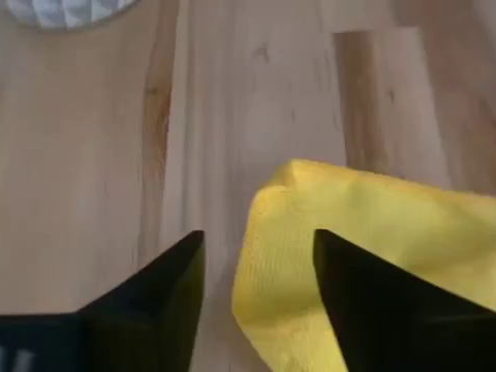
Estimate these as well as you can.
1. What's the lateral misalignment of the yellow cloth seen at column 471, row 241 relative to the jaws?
8.3 centimetres to the right.
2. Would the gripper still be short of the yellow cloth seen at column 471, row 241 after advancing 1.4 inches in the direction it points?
No.
